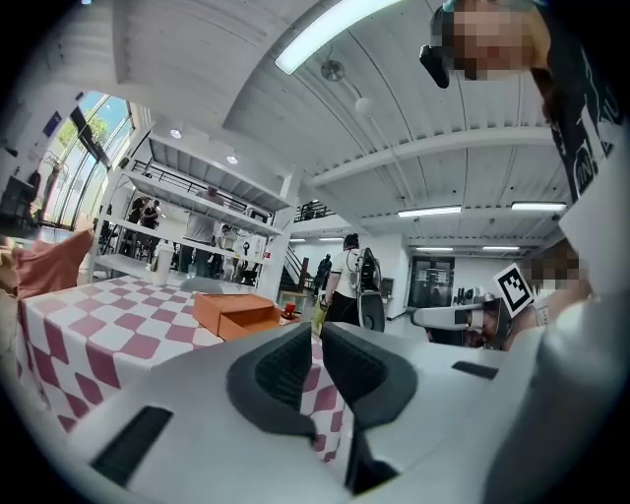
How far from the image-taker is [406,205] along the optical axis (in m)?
2.966

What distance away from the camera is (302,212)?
19.317 ft

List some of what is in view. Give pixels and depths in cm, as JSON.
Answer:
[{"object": "box", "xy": [233, 313], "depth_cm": 36.3}]

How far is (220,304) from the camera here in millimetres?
360

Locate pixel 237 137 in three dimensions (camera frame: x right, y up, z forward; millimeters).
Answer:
(-1169, 1724, 1755)

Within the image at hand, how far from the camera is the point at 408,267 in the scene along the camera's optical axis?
5.135 m

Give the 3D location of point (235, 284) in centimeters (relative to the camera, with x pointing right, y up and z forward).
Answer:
(-109.6, -45.8, 187.4)

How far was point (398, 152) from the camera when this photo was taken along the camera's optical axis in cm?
162.5

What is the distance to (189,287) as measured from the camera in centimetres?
73.8

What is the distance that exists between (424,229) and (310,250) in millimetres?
4165

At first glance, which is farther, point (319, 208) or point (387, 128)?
point (319, 208)

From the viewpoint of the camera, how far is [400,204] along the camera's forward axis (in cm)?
297.4

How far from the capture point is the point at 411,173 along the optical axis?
2.072 m

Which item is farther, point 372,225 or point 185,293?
point 372,225

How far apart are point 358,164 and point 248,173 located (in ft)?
18.032

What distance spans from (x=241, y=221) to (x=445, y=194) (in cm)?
354.9

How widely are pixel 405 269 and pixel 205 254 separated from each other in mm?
5621
